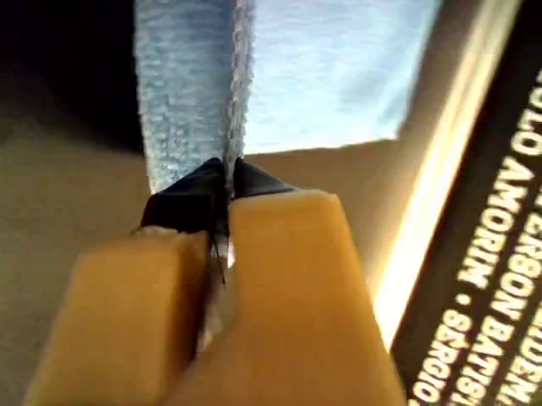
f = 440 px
In this image, is the spot at [498, 163] over 900 mm away from the camera? Yes or no? Answer: no
What distance separates the spot at [493, 134] from the camera (mm)? Answer: about 463 mm
Depth estimate for the spot at [516, 145], please. Report lengths in mm. Answer: about 451 mm
